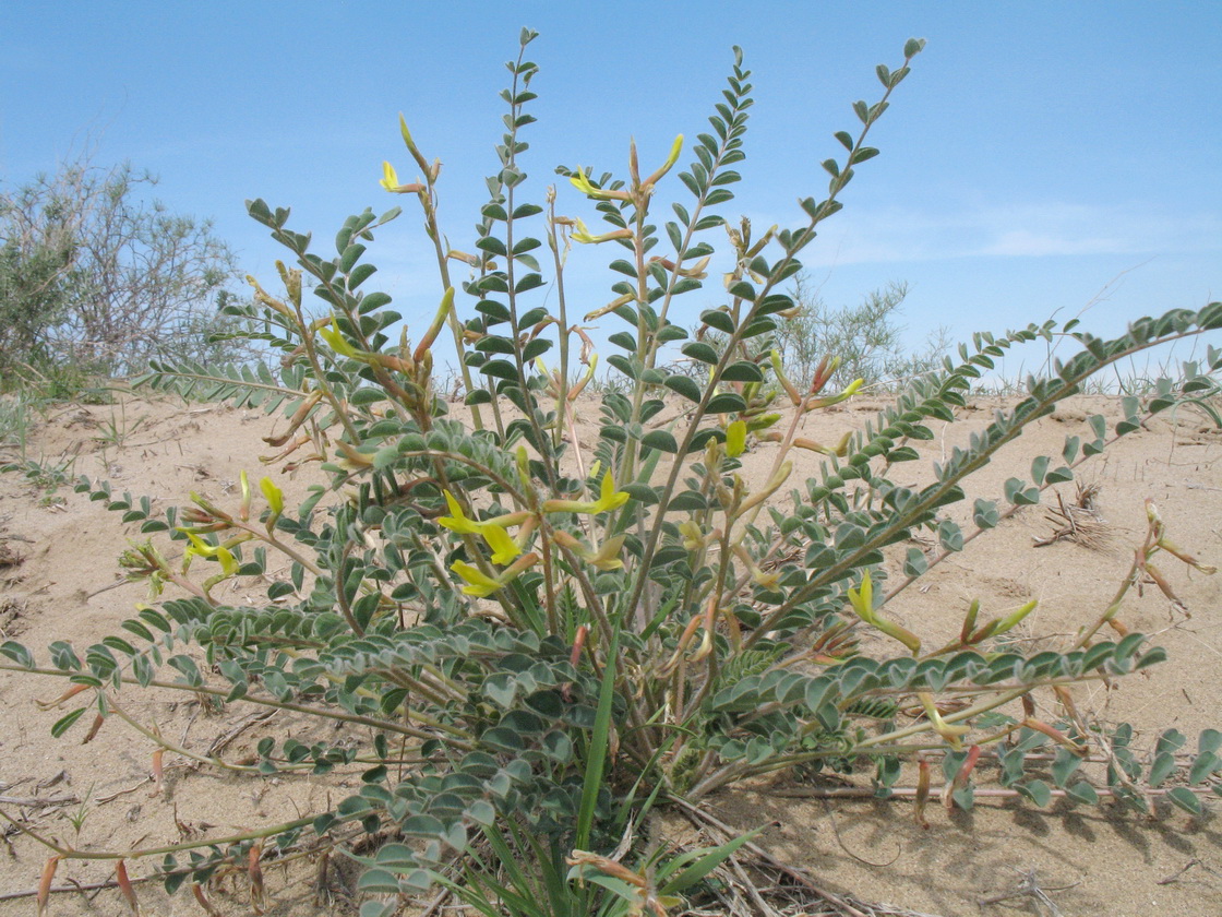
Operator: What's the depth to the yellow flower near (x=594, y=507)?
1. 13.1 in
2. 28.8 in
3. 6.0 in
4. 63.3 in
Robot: 1
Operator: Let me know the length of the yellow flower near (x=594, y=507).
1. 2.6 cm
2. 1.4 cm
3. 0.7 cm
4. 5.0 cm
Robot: 1
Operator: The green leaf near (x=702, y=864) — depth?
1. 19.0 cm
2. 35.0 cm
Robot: 2
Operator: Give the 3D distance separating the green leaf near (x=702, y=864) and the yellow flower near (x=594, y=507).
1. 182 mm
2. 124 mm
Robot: 2
